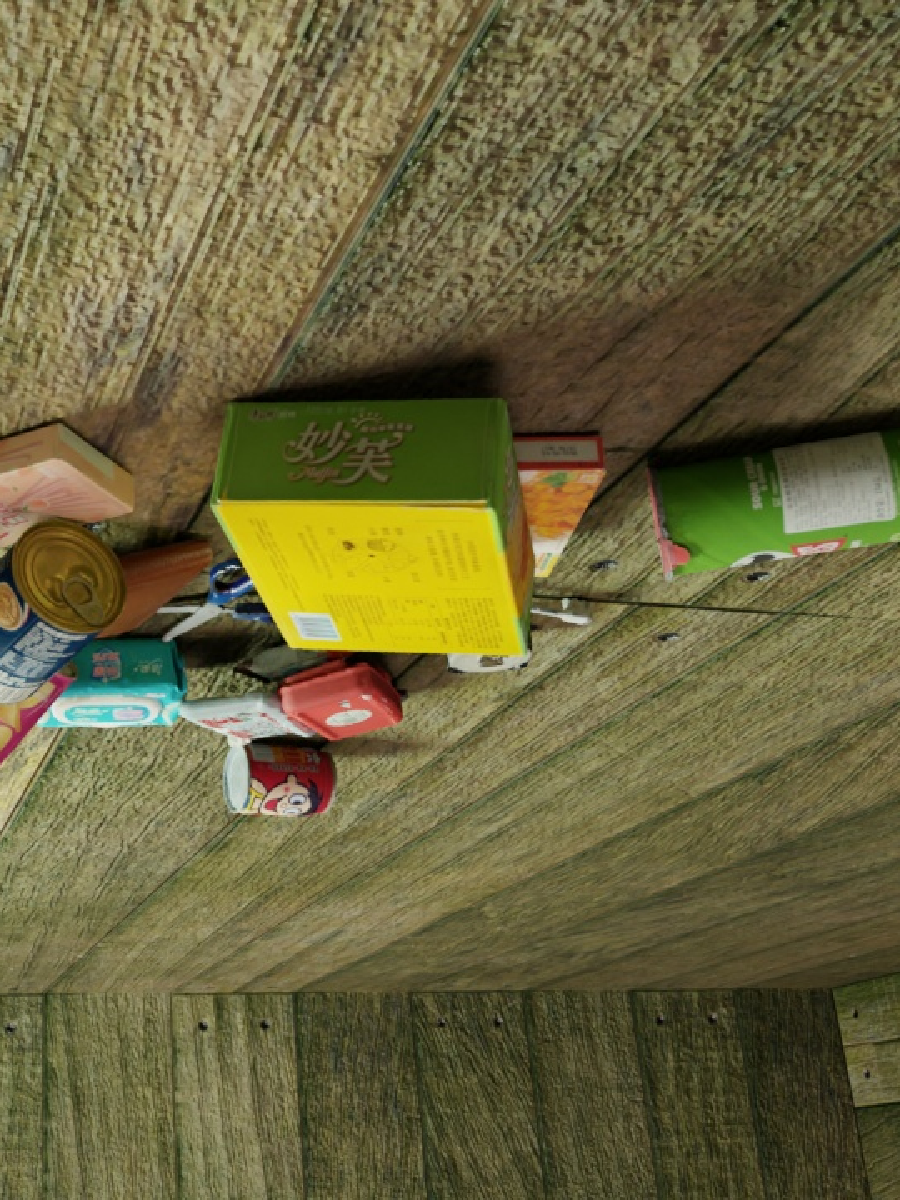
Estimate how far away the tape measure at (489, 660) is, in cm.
117.5
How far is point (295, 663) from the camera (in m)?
1.18
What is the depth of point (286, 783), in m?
1.42
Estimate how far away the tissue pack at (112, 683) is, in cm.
120.1
